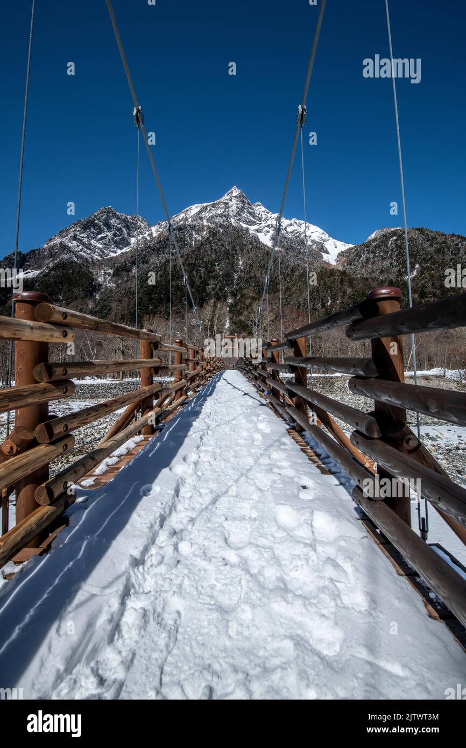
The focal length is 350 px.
(1) Measure how much further back the wooden plank seen at x=89, y=368 is relative to the wooden post seen at x=32, y=412. [meters] Return JSON.
Solution: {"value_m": 0.52}
(2) What depth would a depth sensor at the camera report for the wooden handrail seen at x=88, y=322? [meters] Return JSON.
Solution: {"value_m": 2.34}
(3) 0.7 m: is the spot at x=224, y=639 farther than that from the camera? Return JSON.
Solution: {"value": true}
(4) I want to know how far the spot at x=34, y=415 is from the camera. [meters] Return JSON.
Solution: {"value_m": 1.93}
(5) From where this photo was taken, how far away is the spot at x=278, y=609? [meters] Return JSON.
Solution: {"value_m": 1.55}
